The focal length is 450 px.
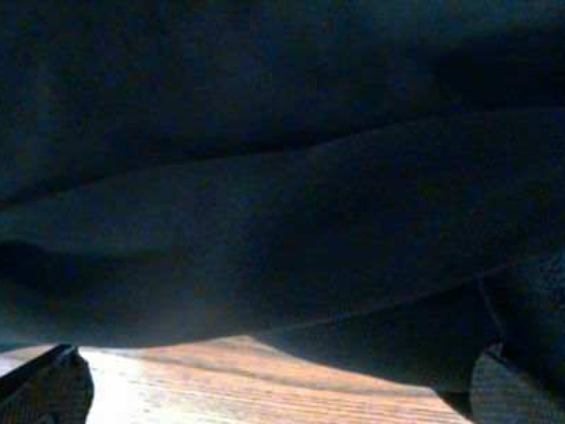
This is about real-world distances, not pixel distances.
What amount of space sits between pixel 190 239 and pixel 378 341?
65 mm

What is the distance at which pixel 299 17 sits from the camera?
0.136 m

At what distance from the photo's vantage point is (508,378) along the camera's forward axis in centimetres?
8.2

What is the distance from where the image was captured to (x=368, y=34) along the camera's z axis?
0.129 meters

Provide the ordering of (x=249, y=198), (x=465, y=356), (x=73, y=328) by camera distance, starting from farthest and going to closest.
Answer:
(x=73, y=328), (x=249, y=198), (x=465, y=356)

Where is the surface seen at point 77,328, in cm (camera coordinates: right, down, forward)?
(-7.2, 4.1, 15.8)

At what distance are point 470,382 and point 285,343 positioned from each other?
0.168ft

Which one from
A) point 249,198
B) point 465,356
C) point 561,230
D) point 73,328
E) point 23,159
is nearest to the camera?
point 561,230

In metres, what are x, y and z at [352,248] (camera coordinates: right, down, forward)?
(0.017, 0.009, 0.110)

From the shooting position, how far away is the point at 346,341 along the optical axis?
118 mm

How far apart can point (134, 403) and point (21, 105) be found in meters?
0.133

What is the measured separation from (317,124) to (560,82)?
64 millimetres

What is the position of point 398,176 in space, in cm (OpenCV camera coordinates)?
(2.7, -0.8, 10.7)

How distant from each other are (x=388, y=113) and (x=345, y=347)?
0.215 ft

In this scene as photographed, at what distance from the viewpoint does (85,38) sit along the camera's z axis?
16.9 cm

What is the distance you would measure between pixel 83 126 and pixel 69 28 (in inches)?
1.49

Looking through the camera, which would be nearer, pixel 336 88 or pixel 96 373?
pixel 336 88

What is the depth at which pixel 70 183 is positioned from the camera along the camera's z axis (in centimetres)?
17.9

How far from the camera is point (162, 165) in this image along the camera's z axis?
15.9 centimetres

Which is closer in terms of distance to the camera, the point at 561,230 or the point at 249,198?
the point at 561,230

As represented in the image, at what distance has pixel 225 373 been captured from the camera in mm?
169

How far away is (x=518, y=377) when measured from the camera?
7.9cm

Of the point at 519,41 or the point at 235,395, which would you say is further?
the point at 235,395
